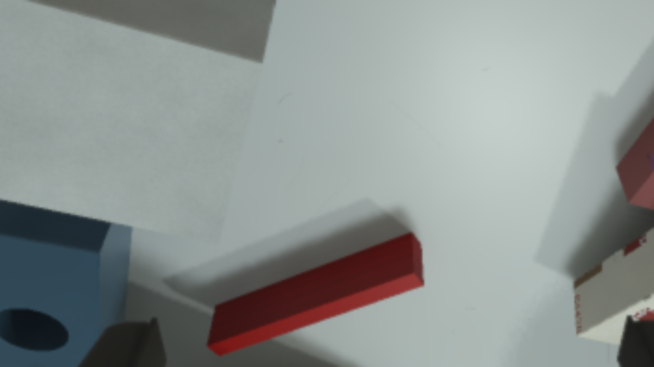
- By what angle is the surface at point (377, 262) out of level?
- 90°.
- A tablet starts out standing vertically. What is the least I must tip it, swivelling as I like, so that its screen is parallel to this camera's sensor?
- 47°.
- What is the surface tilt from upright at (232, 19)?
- 0°.
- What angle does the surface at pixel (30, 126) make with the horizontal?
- 0°.
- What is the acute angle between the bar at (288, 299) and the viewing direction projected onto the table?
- 55°.
